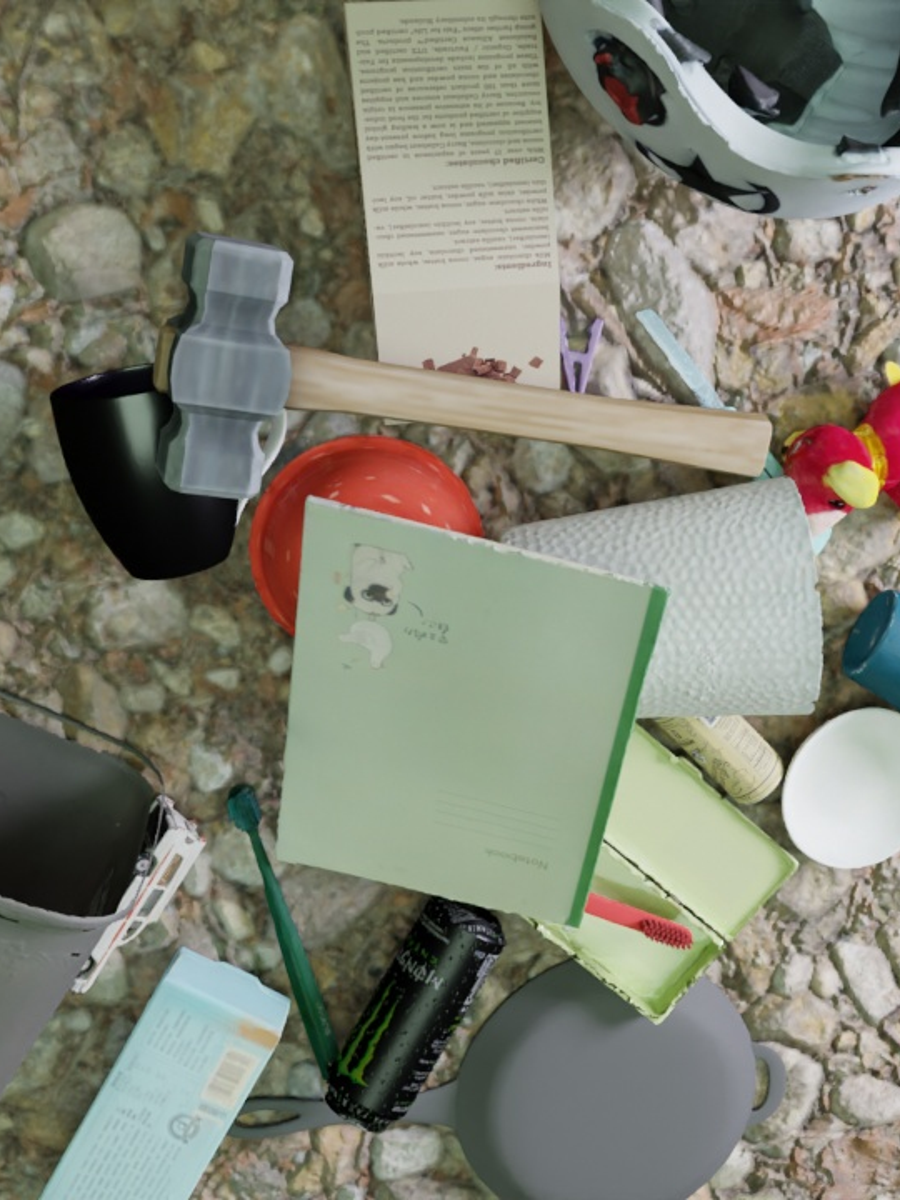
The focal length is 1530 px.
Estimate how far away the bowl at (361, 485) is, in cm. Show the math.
Edge pixels: (255, 588), (462, 480)
Real size ≈ 12.8 cm
Size in the image = √((462 - 255)² + (588 - 480)²) = 233 px
Distance = focal length · real size / size in the image = 1530 · 12.8 / 233 = 84.1 cm
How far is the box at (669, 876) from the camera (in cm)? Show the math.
Edge pixels: (719, 791), (580, 966)
Real size ≈ 13.3 cm
Size in the image = √((719 - 580)² + (966 - 791)²) = 223 px
Distance = focal length · real size / size in the image = 1530 · 13.3 / 223 = 91.3 cm
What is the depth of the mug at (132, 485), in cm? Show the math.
Edge pixels: (78, 380), (204, 571)
Real size ≈ 11.9 cm
Size in the image = √((204 - 78)² + (571 - 380)²) = 229 px
Distance = focal length · real size / size in the image = 1530 · 11.9 / 229 = 79.5 cm
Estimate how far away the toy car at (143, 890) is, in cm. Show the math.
Edge pixels: (170, 799), (80, 994)
Real size ≈ 12.2 cm
Size in the image = √((170 - 80)² + (994 - 799)²) = 215 px
Distance = focal length · real size / size in the image = 1530 · 12.2 / 215 = 86.8 cm
